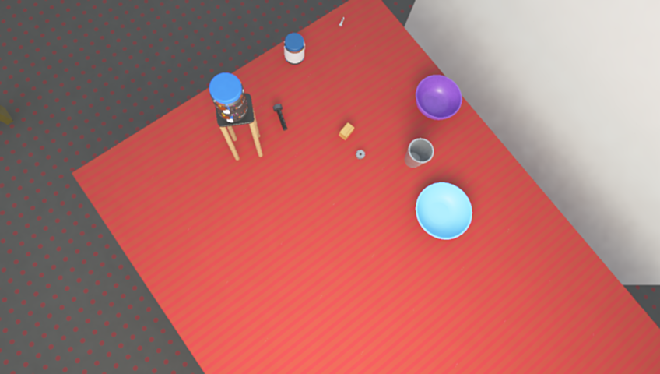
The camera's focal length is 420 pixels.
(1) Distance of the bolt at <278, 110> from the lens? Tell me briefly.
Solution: In camera coordinates, the bolt at <278, 110> has a depth of 4.4 ft.
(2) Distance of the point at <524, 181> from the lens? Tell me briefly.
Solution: In camera coordinates, the point at <524, 181> has a depth of 4.5 ft.
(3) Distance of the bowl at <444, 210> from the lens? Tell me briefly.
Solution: In camera coordinates, the bowl at <444, 210> has a depth of 4.4 ft.
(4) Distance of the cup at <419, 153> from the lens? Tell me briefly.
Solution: In camera coordinates, the cup at <419, 153> has a depth of 4.4 ft.
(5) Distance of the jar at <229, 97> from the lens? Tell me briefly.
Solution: In camera coordinates, the jar at <229, 97> has a depth of 3.0 ft.
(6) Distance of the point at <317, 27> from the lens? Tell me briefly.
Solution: In camera coordinates, the point at <317, 27> has a depth of 4.7 ft.
